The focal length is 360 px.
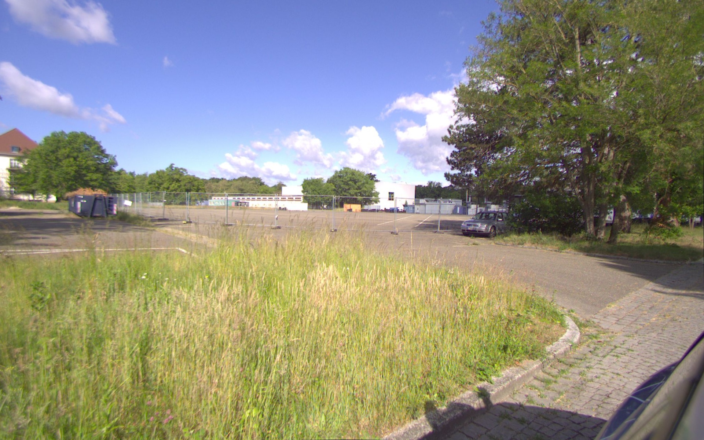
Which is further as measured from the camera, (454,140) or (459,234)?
(454,140)

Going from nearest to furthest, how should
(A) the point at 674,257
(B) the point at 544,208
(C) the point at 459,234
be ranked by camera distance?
(A) the point at 674,257 < (B) the point at 544,208 < (C) the point at 459,234

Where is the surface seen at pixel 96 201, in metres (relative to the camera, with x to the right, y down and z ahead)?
(-18.03, -0.99, 26.18)

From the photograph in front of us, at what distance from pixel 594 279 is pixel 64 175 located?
244ft

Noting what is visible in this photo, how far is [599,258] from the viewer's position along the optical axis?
39.9 ft

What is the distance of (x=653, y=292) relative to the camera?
732cm

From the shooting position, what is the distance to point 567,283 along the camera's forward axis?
770 cm

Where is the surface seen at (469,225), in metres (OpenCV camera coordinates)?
(6.79, 0.50, 20.17)

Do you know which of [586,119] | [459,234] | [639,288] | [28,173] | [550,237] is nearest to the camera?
[639,288]

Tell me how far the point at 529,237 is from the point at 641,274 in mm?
7279

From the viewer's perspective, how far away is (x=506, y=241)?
16.7m

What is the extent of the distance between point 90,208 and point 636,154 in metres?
31.5

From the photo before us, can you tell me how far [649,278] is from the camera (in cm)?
879

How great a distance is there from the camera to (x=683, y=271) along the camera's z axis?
1040 centimetres

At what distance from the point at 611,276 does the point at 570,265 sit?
140 cm

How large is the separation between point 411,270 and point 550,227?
15.5m

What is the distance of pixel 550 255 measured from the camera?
40.8 ft

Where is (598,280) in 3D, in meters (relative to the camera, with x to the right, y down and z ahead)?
(5.66, 1.39, 8.20)

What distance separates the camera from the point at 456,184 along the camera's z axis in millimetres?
25358

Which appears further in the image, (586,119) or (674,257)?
(586,119)

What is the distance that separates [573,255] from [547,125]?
17.1ft

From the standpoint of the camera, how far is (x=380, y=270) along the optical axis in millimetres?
6737
